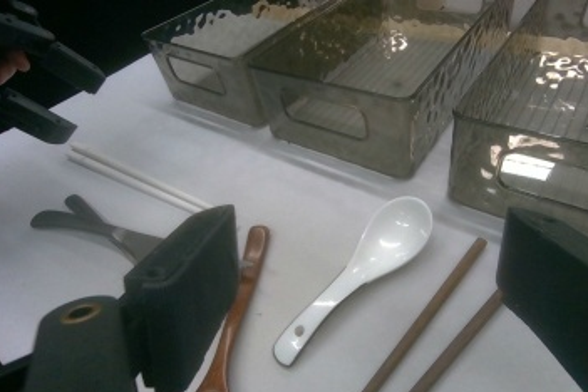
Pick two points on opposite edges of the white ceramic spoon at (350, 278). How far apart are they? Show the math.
Real size ≈ 13.8 cm
Edges: (275, 354), (424, 205)
Size in pixels = √((424 − 275)² + (354 − 205)²) = 211 px
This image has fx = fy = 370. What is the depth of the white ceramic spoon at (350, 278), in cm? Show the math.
Depth = focal length × real size ÷ size in pixels = 370 × 13.8 ÷ 211 = 24.2 cm
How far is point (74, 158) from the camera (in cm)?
38.4
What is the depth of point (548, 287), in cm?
7.9
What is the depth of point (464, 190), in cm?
25.9
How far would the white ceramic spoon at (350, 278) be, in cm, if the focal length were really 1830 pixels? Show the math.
Depth = focal length × real size ÷ size in pixels = 1830 × 13.8 ÷ 211 = 119.7 cm
